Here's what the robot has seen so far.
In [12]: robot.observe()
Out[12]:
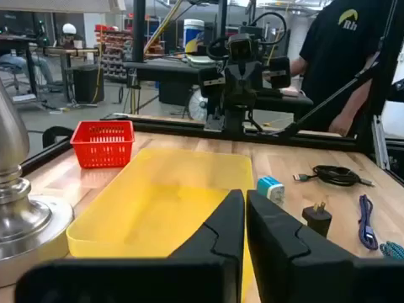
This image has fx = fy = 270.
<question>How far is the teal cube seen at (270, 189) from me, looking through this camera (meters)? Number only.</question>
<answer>0.435</answer>
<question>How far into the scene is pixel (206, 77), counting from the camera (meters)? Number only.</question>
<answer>0.592</answer>
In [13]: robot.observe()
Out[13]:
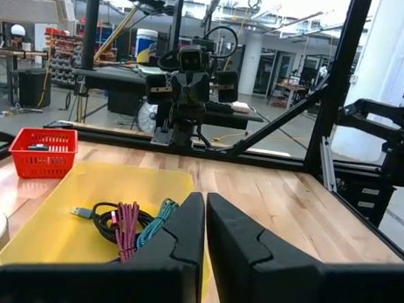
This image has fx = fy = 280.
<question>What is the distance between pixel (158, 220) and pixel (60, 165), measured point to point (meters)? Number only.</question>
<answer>0.270</answer>
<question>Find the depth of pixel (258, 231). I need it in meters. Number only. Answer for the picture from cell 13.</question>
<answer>0.073</answer>
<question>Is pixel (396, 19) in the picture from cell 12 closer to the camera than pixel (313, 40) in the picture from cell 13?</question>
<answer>yes</answer>
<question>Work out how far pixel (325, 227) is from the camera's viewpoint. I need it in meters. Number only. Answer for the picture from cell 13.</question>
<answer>0.535</answer>
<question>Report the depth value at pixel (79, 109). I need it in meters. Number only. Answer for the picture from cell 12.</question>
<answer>3.789</answer>
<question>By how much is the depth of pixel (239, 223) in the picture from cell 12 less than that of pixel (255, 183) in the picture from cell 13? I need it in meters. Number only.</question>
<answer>0.600</answer>
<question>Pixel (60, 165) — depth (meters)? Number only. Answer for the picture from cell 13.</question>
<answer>0.522</answer>
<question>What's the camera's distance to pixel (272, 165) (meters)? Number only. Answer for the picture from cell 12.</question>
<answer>0.620</answer>
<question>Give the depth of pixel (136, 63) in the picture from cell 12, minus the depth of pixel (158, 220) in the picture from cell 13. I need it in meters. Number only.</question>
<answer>0.820</answer>
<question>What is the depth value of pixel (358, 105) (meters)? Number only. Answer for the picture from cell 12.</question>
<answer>0.763</answer>
